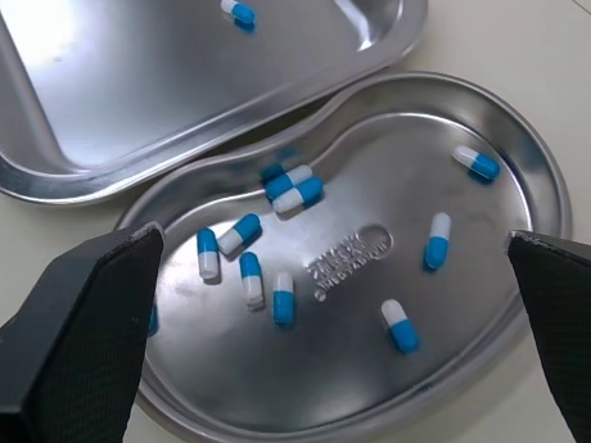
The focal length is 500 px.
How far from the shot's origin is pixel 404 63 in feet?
0.772

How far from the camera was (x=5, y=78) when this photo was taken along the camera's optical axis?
22.8cm

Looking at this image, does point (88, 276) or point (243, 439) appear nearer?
point (88, 276)

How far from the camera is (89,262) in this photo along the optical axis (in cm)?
7.4

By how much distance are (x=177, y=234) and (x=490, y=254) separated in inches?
4.78

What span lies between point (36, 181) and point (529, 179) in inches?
7.57

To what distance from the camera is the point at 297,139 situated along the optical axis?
197 millimetres

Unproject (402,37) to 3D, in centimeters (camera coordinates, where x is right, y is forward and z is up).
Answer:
(4.7, 21.7, 8.0)

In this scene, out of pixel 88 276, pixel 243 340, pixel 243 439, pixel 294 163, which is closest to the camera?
pixel 88 276

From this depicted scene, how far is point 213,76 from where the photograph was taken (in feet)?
0.782

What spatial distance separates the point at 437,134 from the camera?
0.217 meters

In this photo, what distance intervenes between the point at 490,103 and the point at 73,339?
0.190 m

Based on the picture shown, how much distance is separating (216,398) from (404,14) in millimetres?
179

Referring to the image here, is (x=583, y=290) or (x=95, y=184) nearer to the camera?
(x=583, y=290)

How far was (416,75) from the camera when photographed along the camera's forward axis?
0.207 meters

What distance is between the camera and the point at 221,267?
0.192m

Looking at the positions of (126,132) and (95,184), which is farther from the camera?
(126,132)

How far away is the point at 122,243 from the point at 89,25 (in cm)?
21.3

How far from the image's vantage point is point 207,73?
0.784 ft

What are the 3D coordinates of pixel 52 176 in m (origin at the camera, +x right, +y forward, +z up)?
(-0.094, 0.192, 0.017)

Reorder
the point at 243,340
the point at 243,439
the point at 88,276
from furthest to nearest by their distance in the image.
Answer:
the point at 243,340, the point at 243,439, the point at 88,276

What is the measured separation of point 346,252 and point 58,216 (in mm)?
119

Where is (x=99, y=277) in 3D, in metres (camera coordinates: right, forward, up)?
(-0.028, 0.072, -0.008)
